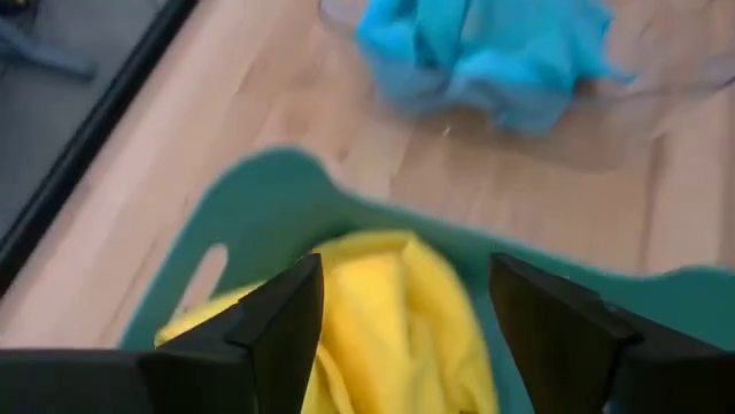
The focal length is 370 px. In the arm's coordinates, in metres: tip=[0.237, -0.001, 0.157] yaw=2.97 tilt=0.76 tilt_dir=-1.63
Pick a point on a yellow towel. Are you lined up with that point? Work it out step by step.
Yellow towel: at (379, 311)
Going straight down, the gripper lands at: (409, 317)
Offset right in the picture: about -0.016 m
Offset up in the picture: about 0.002 m
Picture right, in the arm's axes = (cos(yaw), sin(yaw)) = (cos(2.97), sin(2.97)) = (-0.985, 0.171)
Picture up, in the arm's axes = (-sin(yaw), cos(yaw)) = (-0.171, -0.985)
Move = offset right * picture right + offset up * picture up = -0.016 * (-0.985, 0.171) + 0.002 * (-0.171, -0.985) = (0.015, -0.005) m
Goal = tip + move = (0.237, -0.001) + (0.015, -0.005) = (0.252, -0.006) m
Length of the move = sqrt(0.015^2 + (-0.005)^2) = 0.016 m
Lined up (within 0.02 m)? 0.016 < 0.02, so yes
